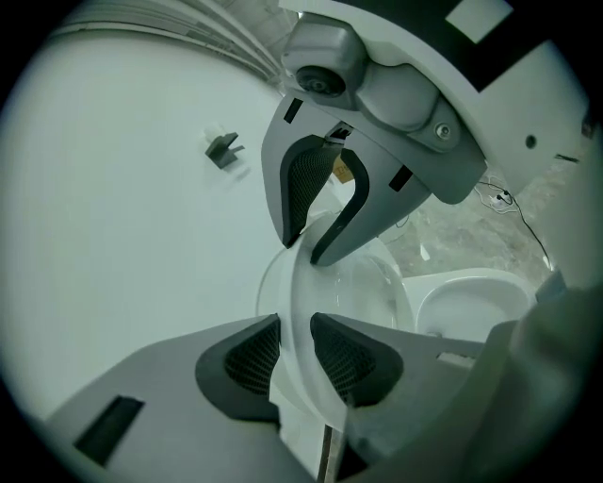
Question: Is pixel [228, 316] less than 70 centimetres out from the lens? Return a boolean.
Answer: true

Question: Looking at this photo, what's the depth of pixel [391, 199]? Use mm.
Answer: 83

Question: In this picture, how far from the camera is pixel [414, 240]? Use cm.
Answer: 84.3

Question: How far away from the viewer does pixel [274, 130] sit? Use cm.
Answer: 9.9

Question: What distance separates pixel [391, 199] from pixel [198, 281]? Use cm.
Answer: 43.5

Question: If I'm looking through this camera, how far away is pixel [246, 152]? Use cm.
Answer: 71.3

